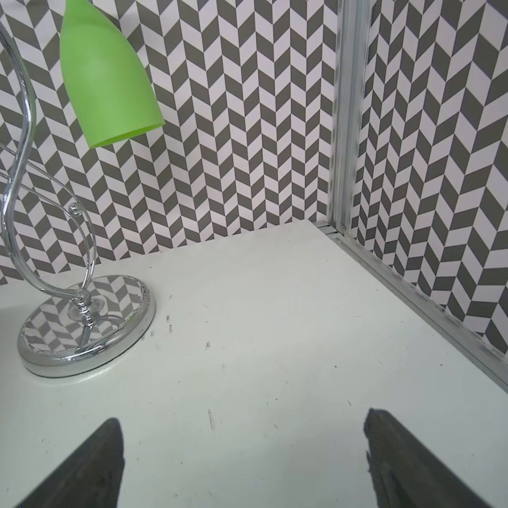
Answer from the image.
Along the tool's pointing axis, how far past the tip is the chrome stand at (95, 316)?
0.199 meters
Say whether the arm needs to shift left or right to align with the chrome stand.
left
